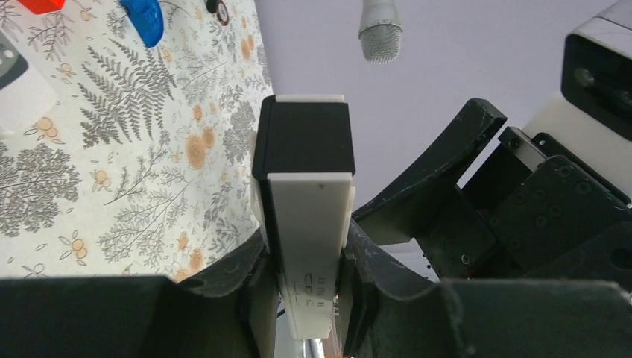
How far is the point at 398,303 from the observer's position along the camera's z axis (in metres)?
0.04

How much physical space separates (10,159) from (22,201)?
2.9 centimetres

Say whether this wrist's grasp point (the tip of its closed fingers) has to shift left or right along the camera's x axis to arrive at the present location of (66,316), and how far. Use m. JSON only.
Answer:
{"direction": "left", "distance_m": 0.023}

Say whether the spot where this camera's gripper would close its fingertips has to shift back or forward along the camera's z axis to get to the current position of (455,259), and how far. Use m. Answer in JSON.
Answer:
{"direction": "forward", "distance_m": 0.042}

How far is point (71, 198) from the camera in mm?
252

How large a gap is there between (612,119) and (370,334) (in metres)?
0.15

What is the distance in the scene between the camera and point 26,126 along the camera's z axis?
0.686 ft

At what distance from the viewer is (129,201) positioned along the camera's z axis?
1.016ft

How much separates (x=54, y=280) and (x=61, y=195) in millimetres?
270

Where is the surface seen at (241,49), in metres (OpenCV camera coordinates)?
(-0.141, -0.245, 0.590)

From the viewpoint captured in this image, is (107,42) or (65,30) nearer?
(65,30)

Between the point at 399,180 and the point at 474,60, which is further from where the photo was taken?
the point at 474,60

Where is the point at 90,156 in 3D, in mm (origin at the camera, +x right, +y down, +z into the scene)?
(-194, -22, 271)

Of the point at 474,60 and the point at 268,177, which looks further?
the point at 474,60

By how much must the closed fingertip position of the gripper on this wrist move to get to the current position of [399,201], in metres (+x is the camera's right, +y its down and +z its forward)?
(0.048, -0.008, 0.030)

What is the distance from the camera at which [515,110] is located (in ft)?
2.34

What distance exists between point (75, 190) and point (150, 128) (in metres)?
0.11

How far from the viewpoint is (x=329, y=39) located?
0.71m

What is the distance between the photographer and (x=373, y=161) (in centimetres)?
82.5

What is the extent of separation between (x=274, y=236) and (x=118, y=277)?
59mm

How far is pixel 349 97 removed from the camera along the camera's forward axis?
76.0cm

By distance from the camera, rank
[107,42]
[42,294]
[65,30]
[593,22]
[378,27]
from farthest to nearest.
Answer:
[378,27]
[107,42]
[65,30]
[593,22]
[42,294]

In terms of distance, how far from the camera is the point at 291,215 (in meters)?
0.09

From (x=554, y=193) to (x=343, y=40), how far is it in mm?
648

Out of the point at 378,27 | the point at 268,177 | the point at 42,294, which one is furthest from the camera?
the point at 378,27

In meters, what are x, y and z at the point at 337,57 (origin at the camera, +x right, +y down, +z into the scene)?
(0.046, -0.282, 0.725)

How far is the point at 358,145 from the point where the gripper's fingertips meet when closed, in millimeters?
679
